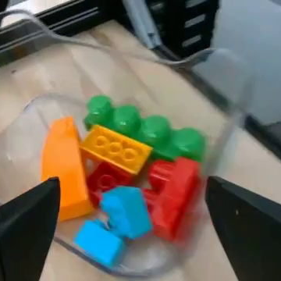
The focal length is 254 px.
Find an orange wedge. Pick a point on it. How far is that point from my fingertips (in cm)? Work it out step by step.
Where the fingertips would meet: pixel (135, 187), depth ≈ 11.0 cm
Orange wedge: pixel (65, 169), depth ≈ 22.3 cm
Forward = object depth − fingertip depth = 22.3 − 11.0 = 11.3 cm
Right of the fingertips ≈ -5.2 cm
Down from the fingertips ≈ 0.4 cm
Straight-line distance = √(forward² + right² + down²) = √(11.3² + (-5.2)² + 0.4²) = 12.4 cm
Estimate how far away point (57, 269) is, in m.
0.209
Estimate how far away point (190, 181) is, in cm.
20.7
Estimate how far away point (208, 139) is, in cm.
26.5
